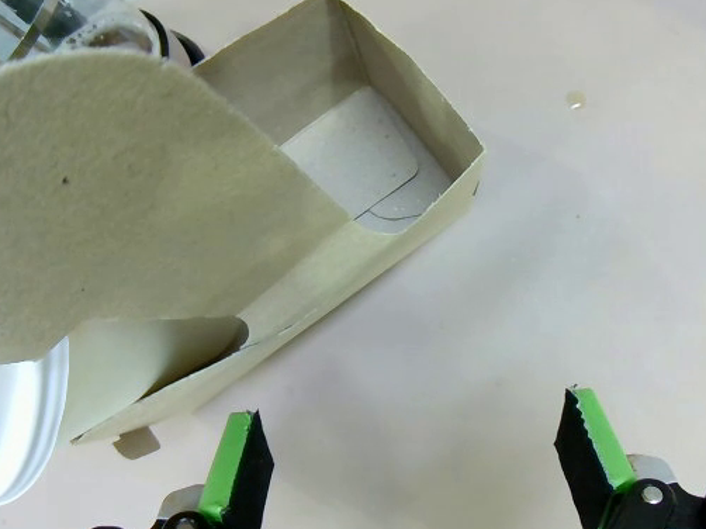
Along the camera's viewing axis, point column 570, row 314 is 22.4 cm out.
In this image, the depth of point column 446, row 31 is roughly 24.9 cm.
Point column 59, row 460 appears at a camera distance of 27.2 cm.
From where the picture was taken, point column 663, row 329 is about 21.3 cm away.
